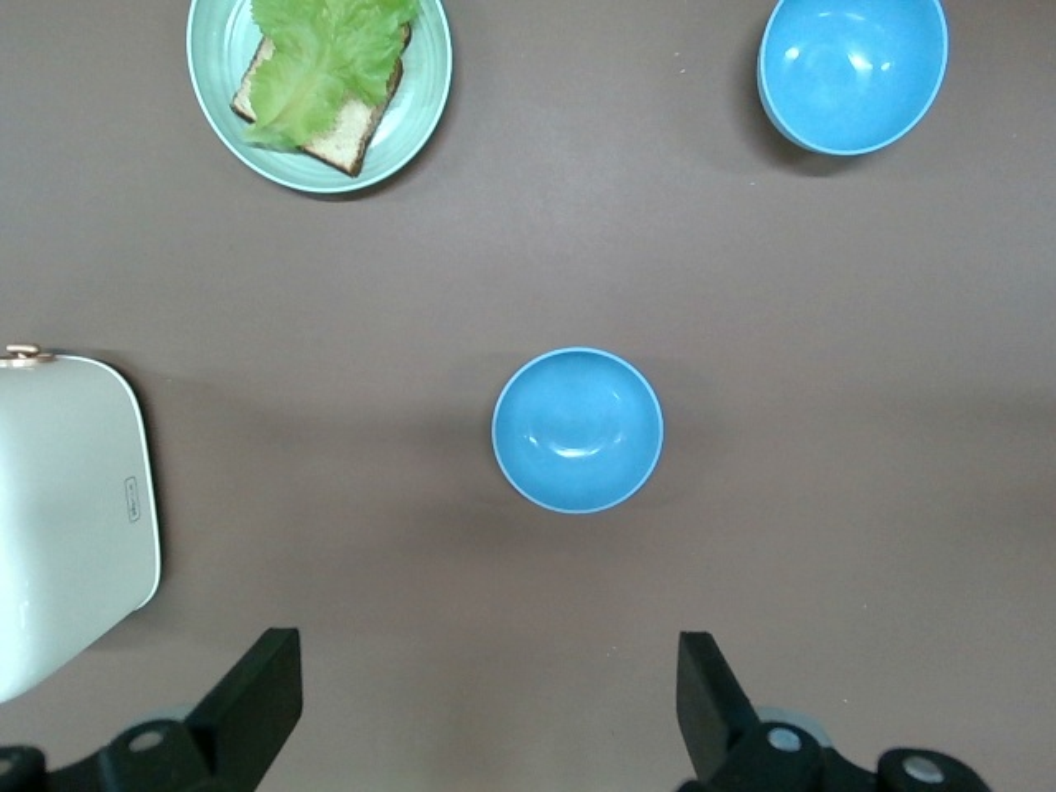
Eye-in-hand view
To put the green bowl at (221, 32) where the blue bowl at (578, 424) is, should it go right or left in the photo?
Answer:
right
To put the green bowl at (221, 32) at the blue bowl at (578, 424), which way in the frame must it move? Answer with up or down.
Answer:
down
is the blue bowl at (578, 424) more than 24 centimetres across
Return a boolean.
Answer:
false
